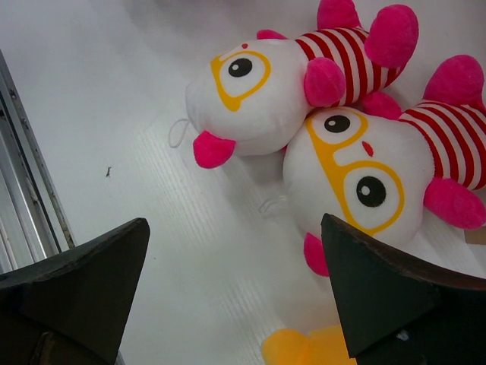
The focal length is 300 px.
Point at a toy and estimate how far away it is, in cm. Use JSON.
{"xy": [370, 170], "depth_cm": 21.2}
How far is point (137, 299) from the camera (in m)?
0.318
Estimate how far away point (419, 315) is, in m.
0.066
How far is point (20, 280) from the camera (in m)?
0.075
